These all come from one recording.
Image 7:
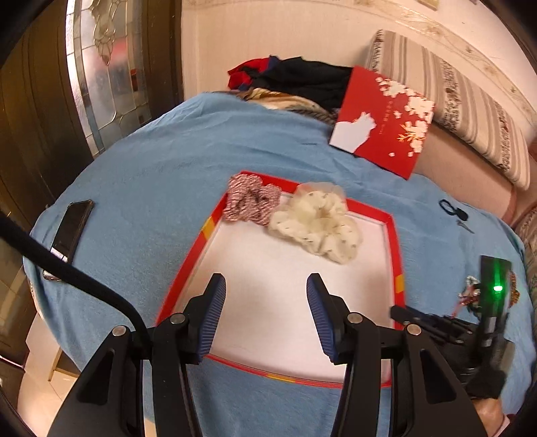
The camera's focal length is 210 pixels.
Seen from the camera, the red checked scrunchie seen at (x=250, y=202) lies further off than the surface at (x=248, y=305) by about 2 in.
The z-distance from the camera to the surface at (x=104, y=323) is 7 in.
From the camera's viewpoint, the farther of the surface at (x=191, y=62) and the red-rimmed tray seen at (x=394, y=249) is the surface at (x=191, y=62).
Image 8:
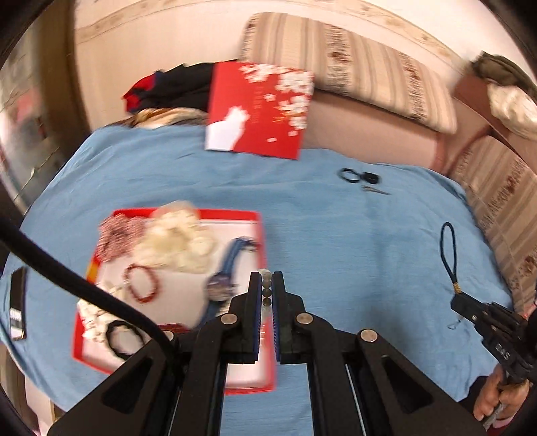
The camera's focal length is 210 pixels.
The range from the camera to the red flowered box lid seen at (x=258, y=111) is 17 in.
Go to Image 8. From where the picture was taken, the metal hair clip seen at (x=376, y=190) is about 18 in away.
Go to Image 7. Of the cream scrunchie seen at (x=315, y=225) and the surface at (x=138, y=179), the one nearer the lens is the cream scrunchie seen at (x=315, y=225).
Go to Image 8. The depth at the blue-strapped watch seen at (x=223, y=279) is 10 in.
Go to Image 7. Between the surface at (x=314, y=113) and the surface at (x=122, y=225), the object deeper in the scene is the surface at (x=314, y=113).
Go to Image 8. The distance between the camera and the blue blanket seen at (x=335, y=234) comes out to 14 in.
